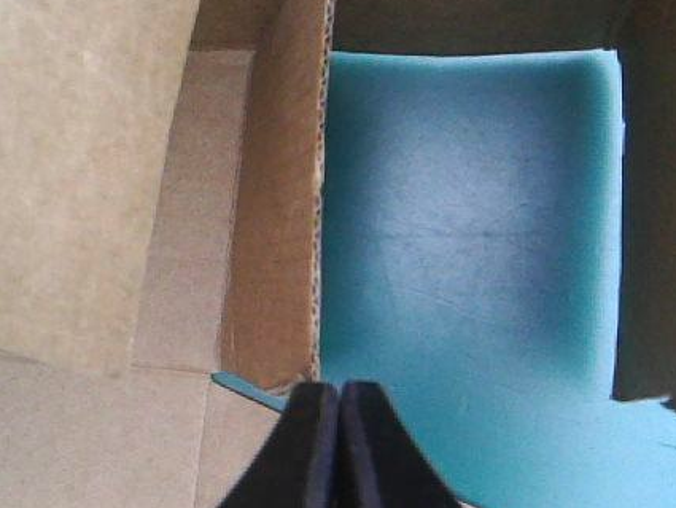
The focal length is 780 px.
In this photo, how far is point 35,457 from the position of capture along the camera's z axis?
0.236m

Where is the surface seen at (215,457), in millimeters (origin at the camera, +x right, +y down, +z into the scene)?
(-36, 59, 230)

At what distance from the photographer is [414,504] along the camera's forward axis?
85 mm

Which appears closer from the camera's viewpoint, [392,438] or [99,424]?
[392,438]

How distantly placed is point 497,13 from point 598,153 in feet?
0.166

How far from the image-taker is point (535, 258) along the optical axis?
0.745 feet

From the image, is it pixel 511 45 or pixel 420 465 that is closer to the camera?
pixel 420 465

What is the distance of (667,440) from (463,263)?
0.072 meters

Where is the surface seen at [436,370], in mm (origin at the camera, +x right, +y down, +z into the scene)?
(28, 33, 227)

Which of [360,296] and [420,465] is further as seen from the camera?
[360,296]

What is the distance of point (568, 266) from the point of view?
8.88 inches

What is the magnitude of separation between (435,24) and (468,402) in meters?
0.107

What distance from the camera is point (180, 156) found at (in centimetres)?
24.1

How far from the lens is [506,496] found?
0.729 feet

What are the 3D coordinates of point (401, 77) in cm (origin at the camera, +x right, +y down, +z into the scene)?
(1.9, -5.3, 23.6)

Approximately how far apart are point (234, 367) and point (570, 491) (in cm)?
9.9

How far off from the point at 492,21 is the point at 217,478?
5.96 inches

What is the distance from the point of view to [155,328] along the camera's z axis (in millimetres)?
236

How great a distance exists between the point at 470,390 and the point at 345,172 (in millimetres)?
73

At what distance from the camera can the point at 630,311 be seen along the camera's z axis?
218 millimetres

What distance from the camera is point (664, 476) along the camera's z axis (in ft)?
0.717
